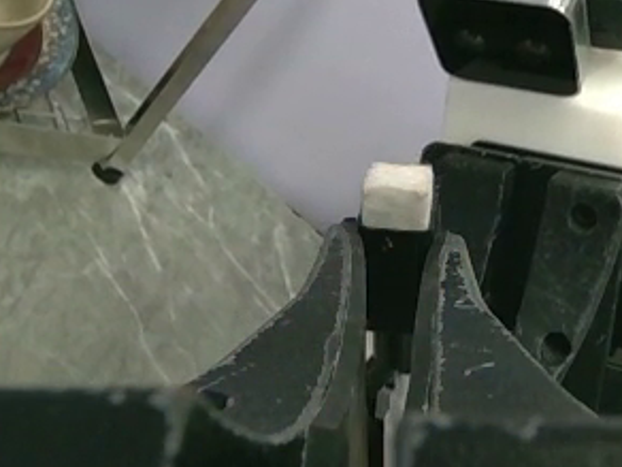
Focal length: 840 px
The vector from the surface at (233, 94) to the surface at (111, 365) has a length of 13.9 in.
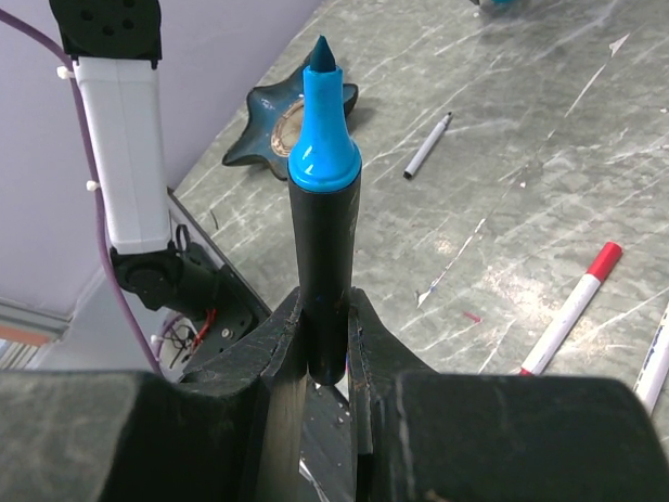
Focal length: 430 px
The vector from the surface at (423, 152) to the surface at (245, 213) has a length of 10.5 in.
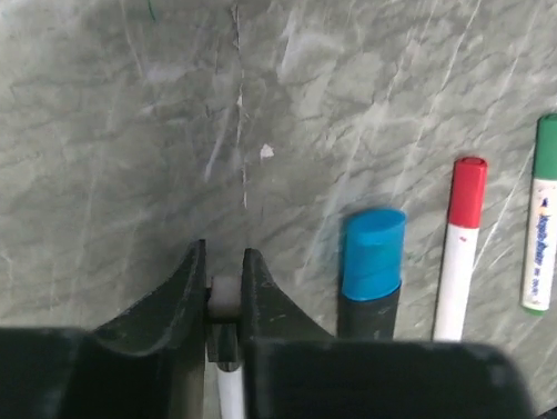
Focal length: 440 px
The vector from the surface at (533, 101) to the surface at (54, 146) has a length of 7.8 in.
